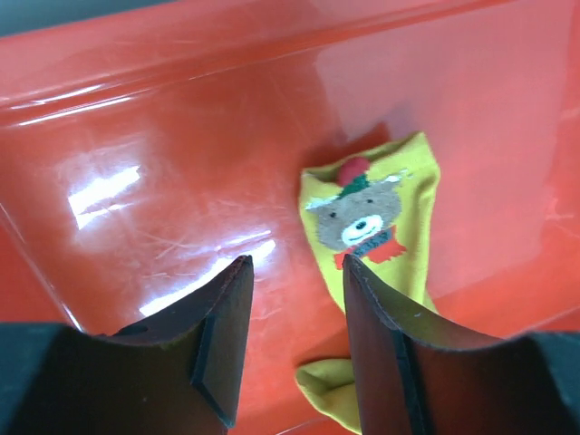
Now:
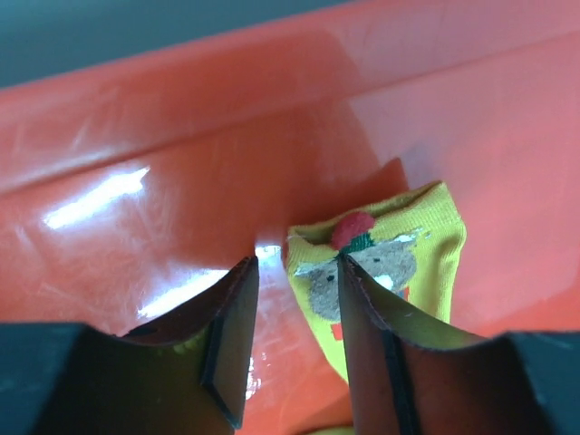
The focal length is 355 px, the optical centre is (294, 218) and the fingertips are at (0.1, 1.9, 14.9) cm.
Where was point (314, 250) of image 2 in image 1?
[322, 187]
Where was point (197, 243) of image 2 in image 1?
[226, 178]
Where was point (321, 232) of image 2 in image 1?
[328, 173]
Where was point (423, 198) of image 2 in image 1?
[407, 144]
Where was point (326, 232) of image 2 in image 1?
[332, 172]
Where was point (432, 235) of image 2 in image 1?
[414, 176]
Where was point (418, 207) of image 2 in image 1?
[403, 152]
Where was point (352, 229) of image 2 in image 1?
[353, 171]
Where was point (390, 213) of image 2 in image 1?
[381, 157]
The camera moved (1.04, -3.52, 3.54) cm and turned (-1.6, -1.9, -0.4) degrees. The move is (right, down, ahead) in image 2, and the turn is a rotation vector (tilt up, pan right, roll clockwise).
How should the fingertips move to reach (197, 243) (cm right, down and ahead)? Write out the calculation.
In image 1: (226, 178)
Lens distortion: small
Corrected for the turn = (226, 178) rotated by (1.6, 1.9, 0.4) degrees = (238, 168)
Shift in y = 168 - 243 = -75 px
Pixels from centre = 168 - 218 = -50 px
Depth = (focal length · move down - pixels from centre · move ahead) / shift = (355 · (-3.52) - (-50) · 3.54) / (-75) = (-1249.6 - (-177)) / (-75) = -1072.6 / (-75) = 14.3 cm
Right of the camera = (x - centre x) · depth / focal length = (197 - 294) · 14.3 / 355 = -3.9 cm
Down from the camera = (y - centre y) · depth / focal length = (243 - 218) · 14.3 / 355 = 1.0 cm
Offset = (right, down, depth) - fingertips = (-3.9, 1.0, 14.3) - (0.1, 1.9, 14.9) = (-4.0, -0.9, -0.6) cm
Between the fingers? maybe
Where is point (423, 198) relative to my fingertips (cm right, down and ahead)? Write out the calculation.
In image 1: (407, 144)
Lens distortion: small
Corrected for the turn = (407, 144) rotated by (1.6, 1.9, 0.4) degrees = (421, 134)
Shift in y = 134 - 198 = -64 px
Pixels from centre = 134 - 218 = -84 px
Depth = (focal length · move down - pixels from centre · move ahead) / shift = (355 · (-3.52) - (-84) · 3.54) / (-64) = (-1249.6 - (-297.36)) / (-64) = -952.24 / (-64) = 14.9 cm
Right of the camera = (x - centre x) · depth / focal length = (423 - 294) · 14.9 / 355 = 5.4 cm
Down from the camera = (y - centre y) · depth / focal length = (198 - 218) · 14.9 / 355 = -0.8 cm
Offset = (right, down, depth) - fingertips = (5.4, -0.8, 14.9) - (0.1, 1.9, 14.9) = (5.3, -2.7, 0.0) cm
Between the fingers? no
